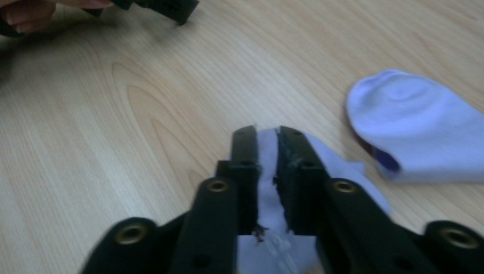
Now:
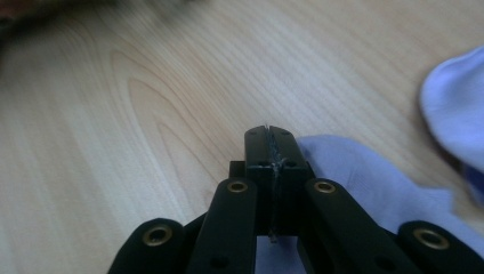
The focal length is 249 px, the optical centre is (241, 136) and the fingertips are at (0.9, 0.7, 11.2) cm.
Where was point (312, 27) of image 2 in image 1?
[272, 52]
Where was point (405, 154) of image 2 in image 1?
[336, 143]
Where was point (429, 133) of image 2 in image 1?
[350, 126]
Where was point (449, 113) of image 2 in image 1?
[363, 113]
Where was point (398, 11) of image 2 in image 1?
[334, 43]
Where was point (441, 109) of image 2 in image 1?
[358, 110]
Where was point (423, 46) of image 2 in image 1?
[350, 68]
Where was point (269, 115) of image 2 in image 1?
[240, 115]
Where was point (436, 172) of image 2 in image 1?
[357, 155]
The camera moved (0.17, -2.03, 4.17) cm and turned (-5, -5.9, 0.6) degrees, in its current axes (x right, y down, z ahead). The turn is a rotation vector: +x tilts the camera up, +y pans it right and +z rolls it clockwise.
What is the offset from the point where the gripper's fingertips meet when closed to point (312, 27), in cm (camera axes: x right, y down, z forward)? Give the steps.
In image 1: (272, 52)
Lens distortion: small
Corrected for the turn = (272, 52) rotated by (5, 5.9, -0.6) degrees = (299, 25)
Shift in x = 299 − 312 = -13 px
Pixels from centre = 299 − 241 = 58 px
Depth = (focal length × move right − pixels from centre × move ahead) / shift = (249 × 0.17 − 58 × 4.17) / (-13) = (42.33 − 241.86) / (-13) = -199.53 / (-13) = 15.3 cm
Right of the camera = (x − centre x) × depth / focal length = (312 − 241) × 15.3 / 249 = 4.4 cm
Down from the camera = (y − centre y) × depth / focal length = (27 − 136) × 15.3 / 249 = -6.7 cm
From the fingertips = (right, down, depth) − fingertips = (4.4, -6.7, 15.3) − (0.9, 0.7, 11.2) = (3.5, -7.4, 4.1) cm
Between the fingers? no
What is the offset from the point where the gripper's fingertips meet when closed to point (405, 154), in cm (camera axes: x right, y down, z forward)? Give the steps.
In image 1: (336, 143)
Lens distortion: small
Corrected for the turn = (336, 143) rotated by (5, 5.9, -0.6) degrees = (367, 120)
Shift in x = 367 − 405 = -38 px
Pixels from centre = 367 − 241 = 126 px
Depth = (focal length × move right − pixels from centre × move ahead) / shift = (249 × 0.17 − 126 × 4.17) / (-38) = (42.33 − 525.42) / (-38) = -483.09 / (-38) = 12.7 cm
Right of the camera = (x − centre x) × depth / focal length = (405 − 241) × 12.7 / 249 = 8.4 cm
Down from the camera = (y − centre y) × depth / focal length = (154 − 136) × 12.7 / 249 = 0.9 cm
From the fingertips = (right, down, depth) − fingertips = (8.4, 0.9, 12.7) − (0.9, 0.7, 11.2) = (7.5, 0.2, 1.5) cm
Between the fingers? no
